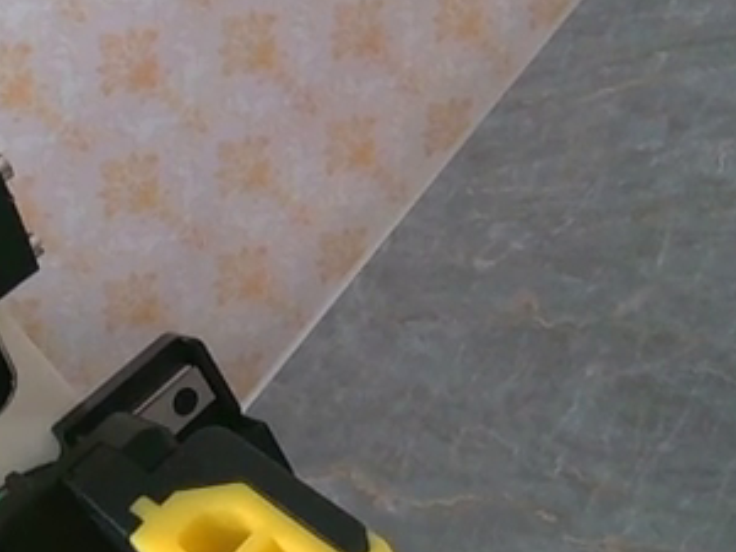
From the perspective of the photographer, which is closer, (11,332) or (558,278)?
(11,332)

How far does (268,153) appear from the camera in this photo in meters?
0.777

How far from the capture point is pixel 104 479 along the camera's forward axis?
0.161m

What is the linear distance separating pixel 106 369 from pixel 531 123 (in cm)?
38.4

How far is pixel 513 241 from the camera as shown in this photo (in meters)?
0.647

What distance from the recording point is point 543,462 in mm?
520

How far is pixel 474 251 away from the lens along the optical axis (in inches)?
26.29

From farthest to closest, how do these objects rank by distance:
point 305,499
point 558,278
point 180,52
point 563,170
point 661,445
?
1. point 180,52
2. point 563,170
3. point 558,278
4. point 661,445
5. point 305,499

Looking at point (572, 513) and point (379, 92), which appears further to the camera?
point (379, 92)

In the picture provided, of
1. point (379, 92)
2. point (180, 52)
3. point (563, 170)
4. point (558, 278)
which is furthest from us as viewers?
point (379, 92)

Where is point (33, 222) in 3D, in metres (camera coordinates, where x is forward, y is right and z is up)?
(0.705, -0.253, 0.041)

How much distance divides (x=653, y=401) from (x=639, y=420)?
1.3 centimetres

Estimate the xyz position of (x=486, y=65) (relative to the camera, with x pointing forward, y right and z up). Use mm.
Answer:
(846, 101, 183)

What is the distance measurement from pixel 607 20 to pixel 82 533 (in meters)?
0.646

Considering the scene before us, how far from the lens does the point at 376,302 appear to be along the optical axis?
0.708 metres

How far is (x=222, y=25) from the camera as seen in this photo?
2.391 ft

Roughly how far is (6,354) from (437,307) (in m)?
0.519

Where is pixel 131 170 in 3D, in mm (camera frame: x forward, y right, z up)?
(729, -183, 81)

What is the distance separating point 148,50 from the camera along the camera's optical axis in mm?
708

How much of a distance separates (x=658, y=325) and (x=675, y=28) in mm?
247

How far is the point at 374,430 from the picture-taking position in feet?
2.057

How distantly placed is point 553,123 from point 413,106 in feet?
0.539

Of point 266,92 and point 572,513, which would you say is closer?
point 572,513
